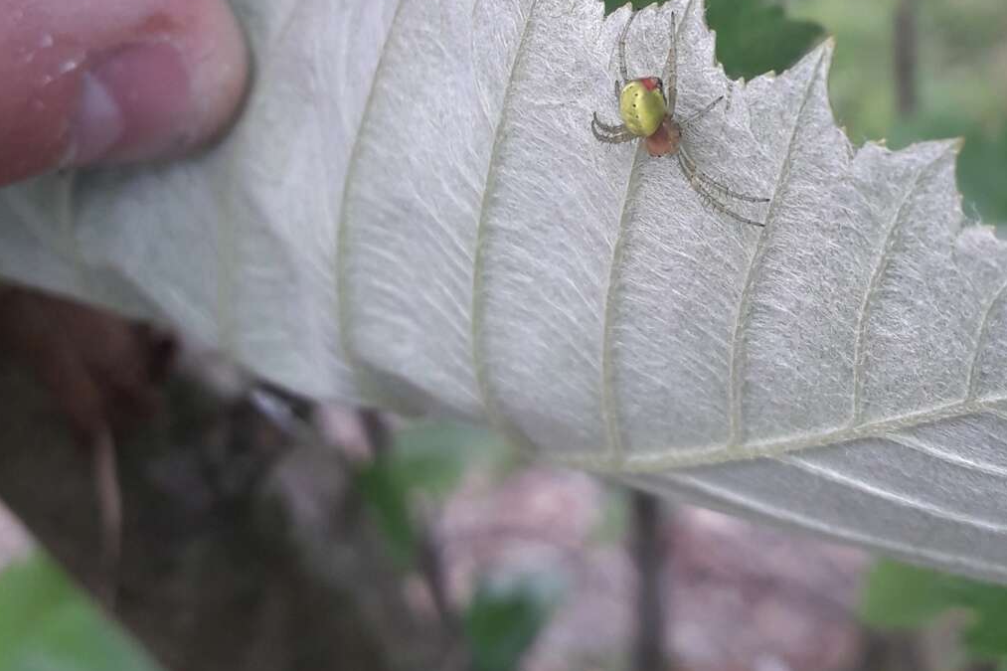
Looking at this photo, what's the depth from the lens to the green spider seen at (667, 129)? 10.6 cm
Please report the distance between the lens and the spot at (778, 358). 10.9 cm
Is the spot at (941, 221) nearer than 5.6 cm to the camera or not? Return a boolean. false
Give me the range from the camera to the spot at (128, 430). 15.0 cm
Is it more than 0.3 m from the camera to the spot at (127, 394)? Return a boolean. false
